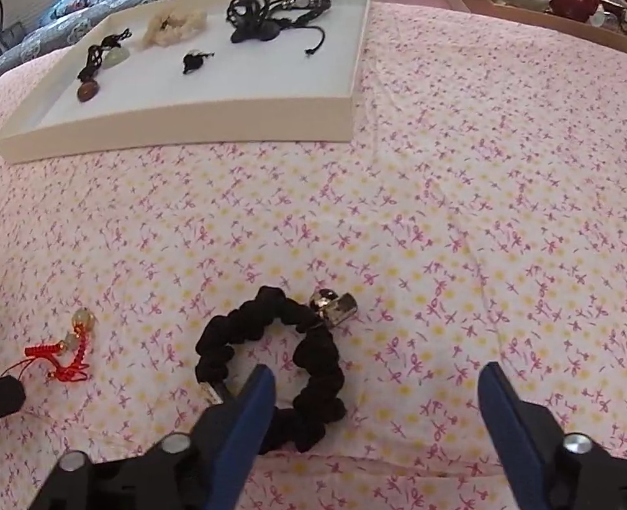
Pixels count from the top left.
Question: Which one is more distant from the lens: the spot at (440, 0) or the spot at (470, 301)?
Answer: The spot at (440, 0)

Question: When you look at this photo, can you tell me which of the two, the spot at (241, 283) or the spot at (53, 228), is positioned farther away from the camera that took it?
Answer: The spot at (53, 228)

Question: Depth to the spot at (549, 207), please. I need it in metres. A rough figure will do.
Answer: 0.19 m

